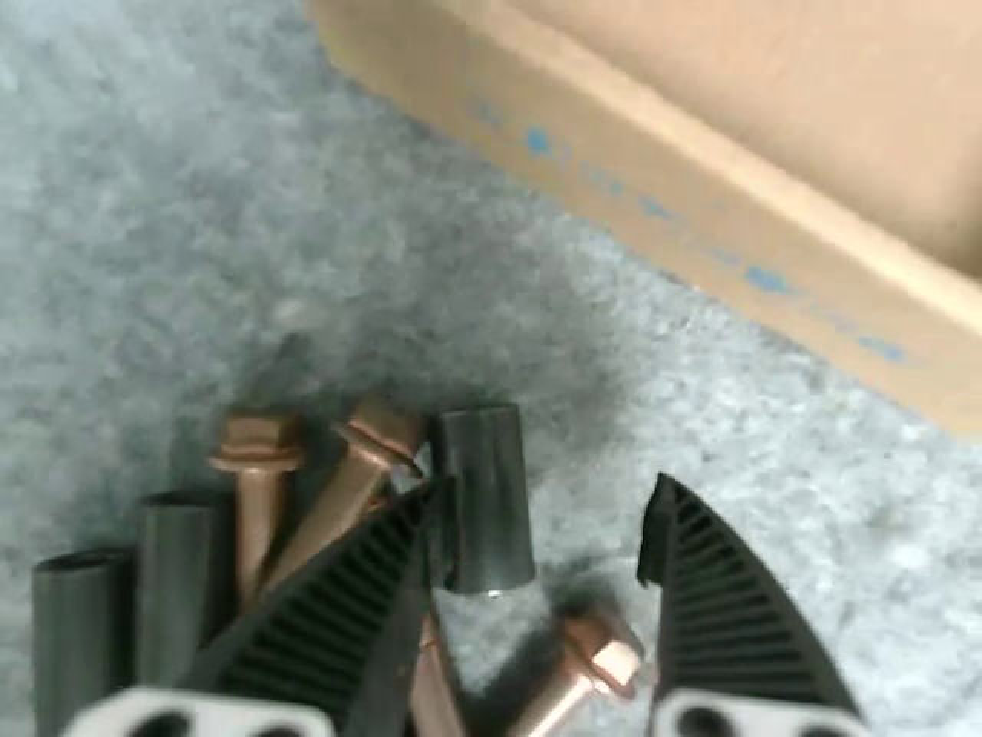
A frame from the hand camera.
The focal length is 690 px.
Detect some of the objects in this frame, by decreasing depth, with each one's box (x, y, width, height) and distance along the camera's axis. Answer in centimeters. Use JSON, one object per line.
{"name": "cardboard box", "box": [310, 0, 672, 436], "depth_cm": 14.4}
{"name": "copper hex bolt", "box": [209, 415, 95, 193], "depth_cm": 13.2}
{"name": "copper hex bolt", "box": [261, 395, 162, 196], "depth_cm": 13.1}
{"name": "copper hex bolt", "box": [506, 613, 137, 124], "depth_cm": 13.0}
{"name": "black cylinder", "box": [32, 548, 103, 189], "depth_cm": 12.9}
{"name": "black cylinder", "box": [430, 404, 105, 190], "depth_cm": 12.9}
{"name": "black cylinder", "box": [137, 491, 99, 195], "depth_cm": 12.8}

